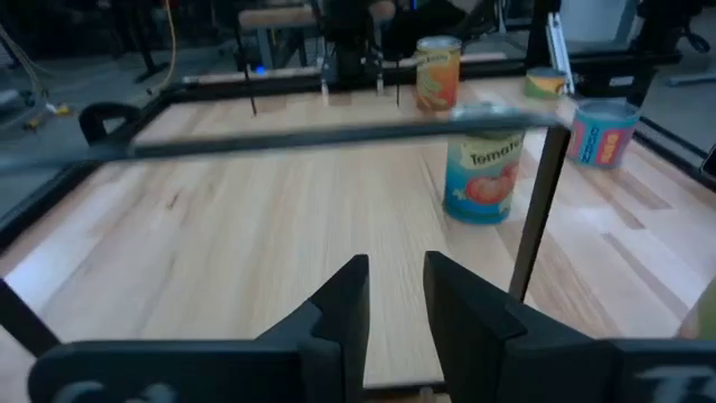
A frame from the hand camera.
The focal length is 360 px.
Estimate how far from the lens point (499, 196) is.
Answer: about 33.0 centimetres
Estimate how far from the lens point (531, 180) is.
Answer: about 40.2 centimetres
Estimate how far from the lens point (241, 337) is.
Answer: about 21.2 centimetres
Estimate how far from the lens point (239, 178) is.
Answer: about 36.5 centimetres
Estimate how far from the lens point (45, 81) is.
Answer: about 414.8 centimetres
Estimate how far from the lens point (139, 87) is.
Answer: about 373.6 centimetres
